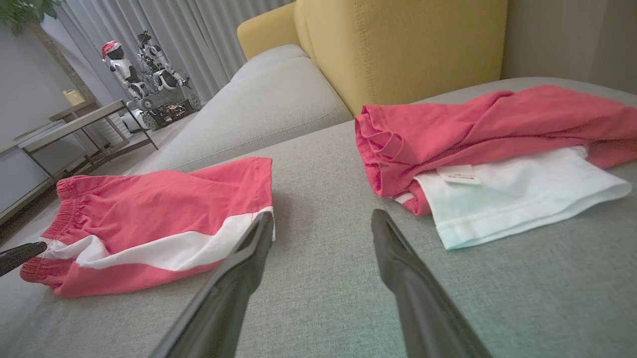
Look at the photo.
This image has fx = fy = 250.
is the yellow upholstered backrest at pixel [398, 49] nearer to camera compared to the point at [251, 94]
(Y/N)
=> Y
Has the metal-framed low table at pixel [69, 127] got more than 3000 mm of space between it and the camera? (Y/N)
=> N
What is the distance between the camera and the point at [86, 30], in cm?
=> 283.7 cm
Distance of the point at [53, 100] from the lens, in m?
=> 2.398 m
